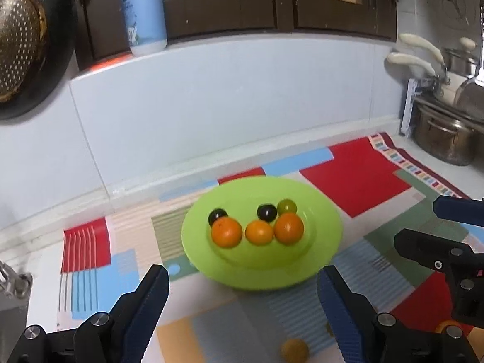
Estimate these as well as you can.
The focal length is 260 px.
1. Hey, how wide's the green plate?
Maybe 21.5 centimeters.
